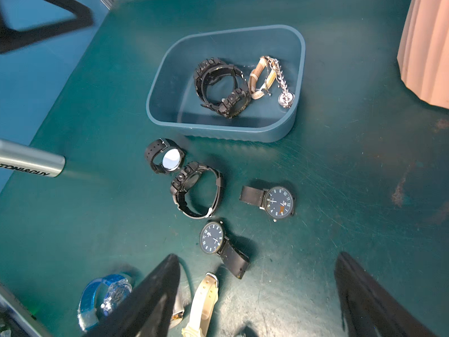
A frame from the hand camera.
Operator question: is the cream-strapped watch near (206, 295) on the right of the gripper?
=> No
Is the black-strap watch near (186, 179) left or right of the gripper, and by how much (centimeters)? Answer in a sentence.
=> The side-to-side move that centers the gripper on the black-strap watch near (186, 179) is 9.5 cm to the left.
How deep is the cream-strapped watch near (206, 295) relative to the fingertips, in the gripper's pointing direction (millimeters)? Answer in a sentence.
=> Counting only the direction the gripper points, the cream-strapped watch near (206, 295) is ahead of the jaw tips by 72 mm.
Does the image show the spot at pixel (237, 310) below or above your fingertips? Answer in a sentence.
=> In the image, the spot at pixel (237, 310) is below the fingertips.
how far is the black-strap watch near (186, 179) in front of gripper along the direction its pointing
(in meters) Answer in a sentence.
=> Looking down the gripper's axis, the fingertips are behind the black-strap watch near (186, 179) by 0.165 m.
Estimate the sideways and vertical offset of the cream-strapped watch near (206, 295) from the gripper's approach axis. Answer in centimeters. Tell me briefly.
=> Go 5.5 cm to the left and 14.6 cm down.
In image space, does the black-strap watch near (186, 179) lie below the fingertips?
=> No.
